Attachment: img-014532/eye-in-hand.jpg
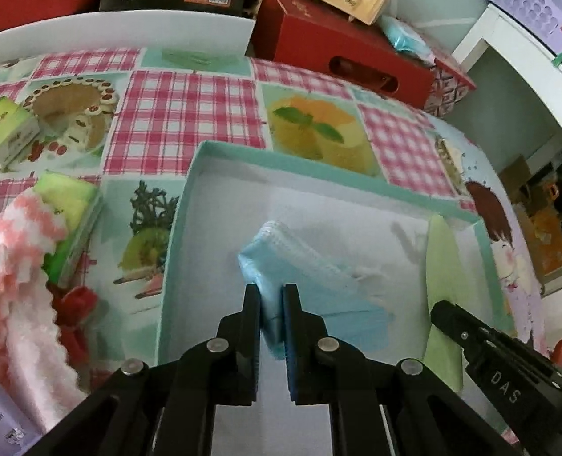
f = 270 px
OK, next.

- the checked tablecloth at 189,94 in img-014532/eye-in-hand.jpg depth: 209 millimetres
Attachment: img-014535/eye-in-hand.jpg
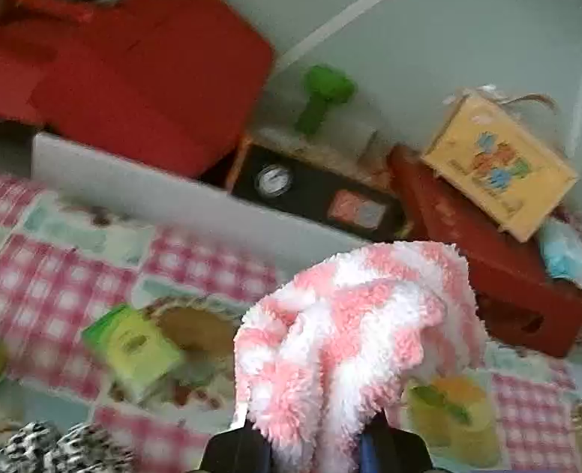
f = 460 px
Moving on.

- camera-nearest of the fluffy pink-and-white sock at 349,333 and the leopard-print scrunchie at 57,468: The fluffy pink-and-white sock
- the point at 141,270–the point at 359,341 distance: 314 millimetres
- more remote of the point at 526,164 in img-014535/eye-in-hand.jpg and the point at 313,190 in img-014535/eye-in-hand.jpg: The point at 526,164 in img-014535/eye-in-hand.jpg
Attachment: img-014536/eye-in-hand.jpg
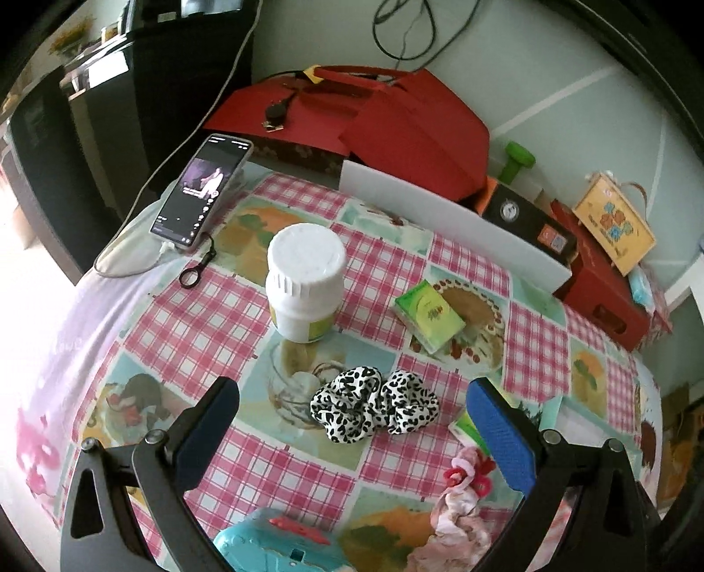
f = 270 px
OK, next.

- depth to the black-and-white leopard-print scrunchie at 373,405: 192 millimetres
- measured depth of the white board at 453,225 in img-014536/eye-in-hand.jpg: 360 millimetres
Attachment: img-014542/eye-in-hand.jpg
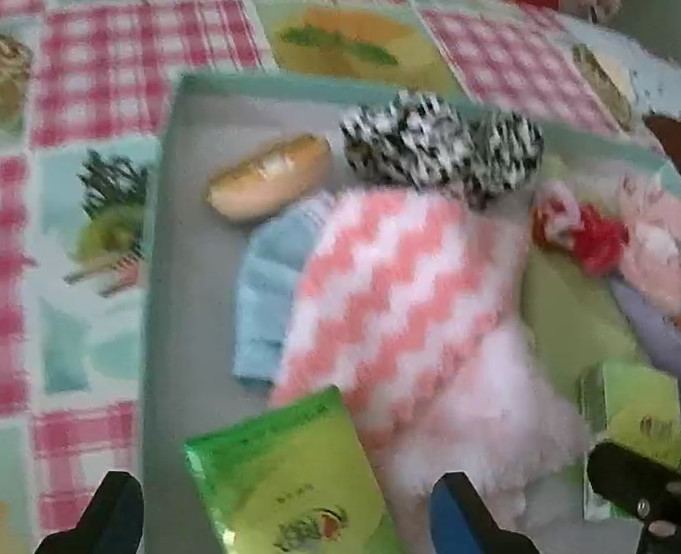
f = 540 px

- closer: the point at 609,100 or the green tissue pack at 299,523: The green tissue pack at 299,523
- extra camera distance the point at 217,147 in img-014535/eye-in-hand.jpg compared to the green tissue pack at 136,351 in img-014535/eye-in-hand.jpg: 129 millimetres
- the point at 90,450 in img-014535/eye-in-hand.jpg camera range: 219 millimetres
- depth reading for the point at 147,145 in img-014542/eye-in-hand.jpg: 229 millimetres
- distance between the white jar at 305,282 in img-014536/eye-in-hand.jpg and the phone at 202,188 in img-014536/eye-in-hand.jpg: 230 millimetres
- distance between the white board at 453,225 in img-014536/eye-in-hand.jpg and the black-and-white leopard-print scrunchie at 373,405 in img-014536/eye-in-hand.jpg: 286 millimetres
